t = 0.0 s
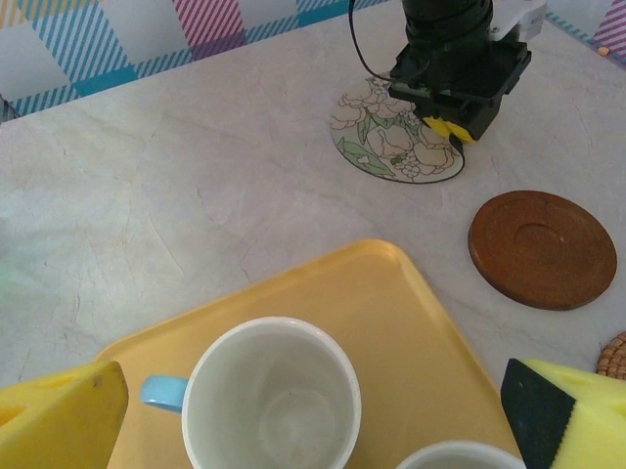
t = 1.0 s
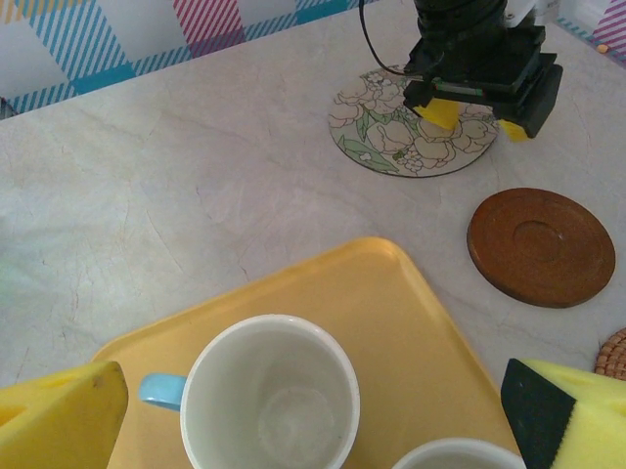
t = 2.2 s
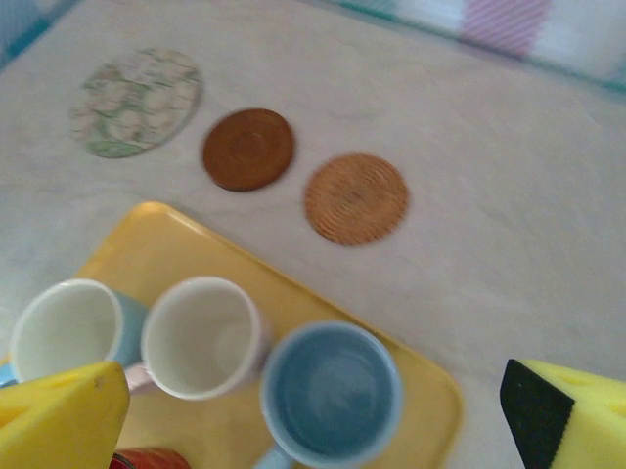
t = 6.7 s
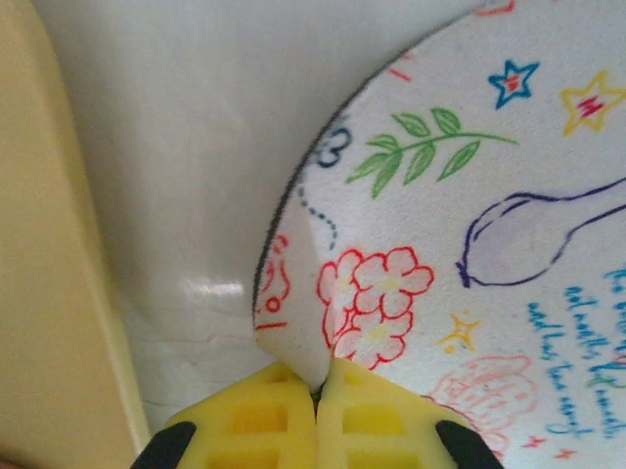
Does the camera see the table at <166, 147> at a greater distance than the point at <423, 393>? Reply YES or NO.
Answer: NO
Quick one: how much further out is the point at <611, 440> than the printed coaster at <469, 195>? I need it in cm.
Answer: I'd say 3.4 cm.
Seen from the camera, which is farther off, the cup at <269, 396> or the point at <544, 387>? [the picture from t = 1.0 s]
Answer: The cup at <269, 396>, it's more distant.
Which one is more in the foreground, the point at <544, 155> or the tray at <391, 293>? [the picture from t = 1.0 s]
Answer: The tray at <391, 293>, I think.
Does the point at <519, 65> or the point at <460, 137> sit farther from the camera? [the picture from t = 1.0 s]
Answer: The point at <460, 137>, I'd say.
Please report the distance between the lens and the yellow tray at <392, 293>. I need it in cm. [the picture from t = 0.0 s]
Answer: Roughly 30.8 cm.
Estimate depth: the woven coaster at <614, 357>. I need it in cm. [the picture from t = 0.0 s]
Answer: It's roughly 26.5 cm from the lens.
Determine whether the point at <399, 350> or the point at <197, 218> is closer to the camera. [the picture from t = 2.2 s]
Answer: Closer: the point at <399, 350>
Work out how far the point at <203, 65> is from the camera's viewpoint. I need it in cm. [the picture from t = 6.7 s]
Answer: 7.7 cm or so.
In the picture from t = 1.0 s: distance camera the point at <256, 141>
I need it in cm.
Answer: It's roughly 41.9 cm from the lens.
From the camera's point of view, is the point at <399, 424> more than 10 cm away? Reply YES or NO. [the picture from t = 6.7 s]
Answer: NO
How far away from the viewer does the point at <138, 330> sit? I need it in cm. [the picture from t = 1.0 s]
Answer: Depth: 30.2 cm.
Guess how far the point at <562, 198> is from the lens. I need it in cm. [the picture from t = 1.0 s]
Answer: That's 33.0 cm.
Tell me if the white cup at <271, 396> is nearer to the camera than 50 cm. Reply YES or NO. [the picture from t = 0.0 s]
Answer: YES
